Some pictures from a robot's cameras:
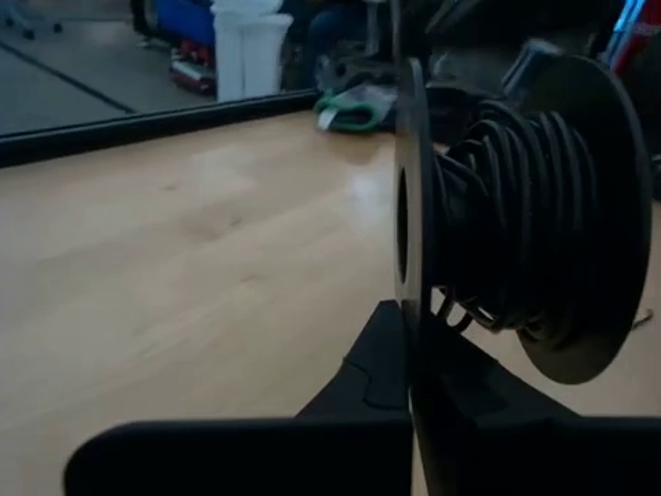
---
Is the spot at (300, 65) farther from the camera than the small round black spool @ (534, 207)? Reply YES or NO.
YES.
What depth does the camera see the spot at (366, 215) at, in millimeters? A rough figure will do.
359 millimetres.
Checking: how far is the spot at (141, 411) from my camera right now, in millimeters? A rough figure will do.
191 millimetres.
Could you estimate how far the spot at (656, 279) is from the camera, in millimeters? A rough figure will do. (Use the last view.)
335 millimetres.
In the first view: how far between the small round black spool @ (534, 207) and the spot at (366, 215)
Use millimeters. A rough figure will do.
269 millimetres.
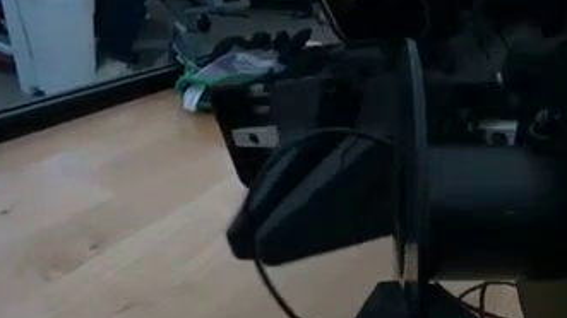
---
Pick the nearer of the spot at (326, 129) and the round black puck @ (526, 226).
The round black puck @ (526, 226).
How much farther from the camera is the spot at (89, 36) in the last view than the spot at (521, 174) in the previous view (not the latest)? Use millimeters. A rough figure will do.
2650 millimetres.
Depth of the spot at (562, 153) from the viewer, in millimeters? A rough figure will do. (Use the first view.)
92 millimetres.
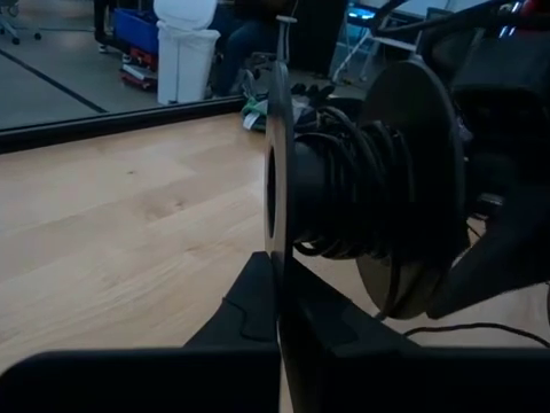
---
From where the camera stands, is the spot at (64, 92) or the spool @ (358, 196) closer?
The spool @ (358, 196).
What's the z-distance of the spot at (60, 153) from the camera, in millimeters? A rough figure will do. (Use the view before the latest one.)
461 millimetres.
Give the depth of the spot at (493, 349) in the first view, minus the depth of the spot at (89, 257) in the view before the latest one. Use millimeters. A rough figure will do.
-87 millimetres.
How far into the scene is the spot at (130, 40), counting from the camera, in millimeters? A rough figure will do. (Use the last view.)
3220 millimetres.
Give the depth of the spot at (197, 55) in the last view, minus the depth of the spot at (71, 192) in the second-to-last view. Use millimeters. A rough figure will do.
2235 millimetres.
